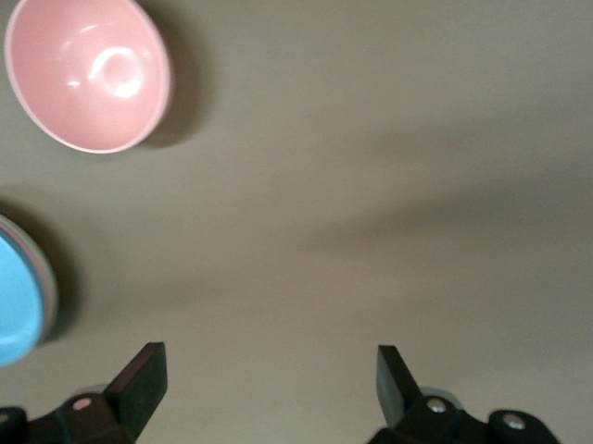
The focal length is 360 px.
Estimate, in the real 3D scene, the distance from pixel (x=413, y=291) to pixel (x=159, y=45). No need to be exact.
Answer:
Roughly 350 millimetres
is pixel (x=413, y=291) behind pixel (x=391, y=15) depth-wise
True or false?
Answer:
True
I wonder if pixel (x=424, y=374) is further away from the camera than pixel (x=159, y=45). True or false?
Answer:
True
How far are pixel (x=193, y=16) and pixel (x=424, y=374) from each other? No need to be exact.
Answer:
Roughly 463 millimetres
